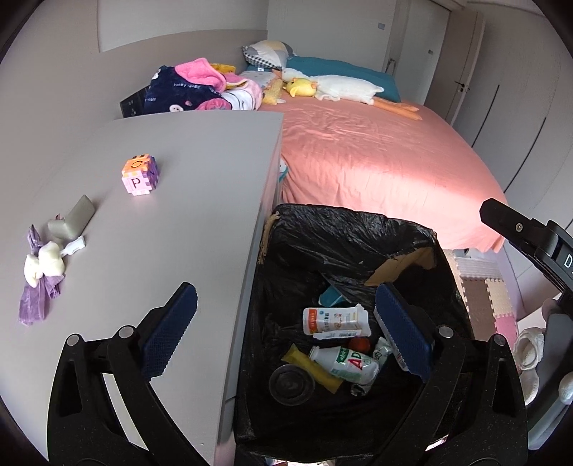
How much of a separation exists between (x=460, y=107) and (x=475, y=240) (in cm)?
190.4

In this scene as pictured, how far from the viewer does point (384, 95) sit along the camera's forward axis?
1.451 metres

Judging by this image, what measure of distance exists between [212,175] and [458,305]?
0.420m

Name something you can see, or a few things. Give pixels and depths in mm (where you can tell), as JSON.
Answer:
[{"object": "grey block", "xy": [73, 219]}, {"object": "black bag", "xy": [344, 229], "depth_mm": 379}, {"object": "white carton", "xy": [335, 319], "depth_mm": 431}, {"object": "round lid", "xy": [292, 384], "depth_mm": 323}, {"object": "crumpled white tissue", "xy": [43, 265]}, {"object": "grey table", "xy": [172, 172], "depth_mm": 274}]

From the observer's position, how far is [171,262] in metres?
0.191

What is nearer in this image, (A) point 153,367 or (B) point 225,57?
(A) point 153,367

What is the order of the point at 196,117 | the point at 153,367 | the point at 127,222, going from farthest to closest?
the point at 196,117 > the point at 127,222 > the point at 153,367

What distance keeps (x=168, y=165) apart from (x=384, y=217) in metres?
0.369

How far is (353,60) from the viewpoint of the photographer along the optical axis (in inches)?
85.12

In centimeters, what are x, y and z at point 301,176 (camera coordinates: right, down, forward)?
(5.4, -20.6, 86.9)

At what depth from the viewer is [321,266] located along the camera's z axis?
452 millimetres

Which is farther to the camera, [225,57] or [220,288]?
[225,57]

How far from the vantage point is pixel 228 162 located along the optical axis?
0.969 feet

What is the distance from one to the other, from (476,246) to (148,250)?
5.367ft

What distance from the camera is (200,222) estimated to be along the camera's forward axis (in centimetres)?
22.5

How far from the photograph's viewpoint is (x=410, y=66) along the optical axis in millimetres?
2766

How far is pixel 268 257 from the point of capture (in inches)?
14.34

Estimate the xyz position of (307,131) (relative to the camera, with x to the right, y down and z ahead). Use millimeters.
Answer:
(89, -451, 958)
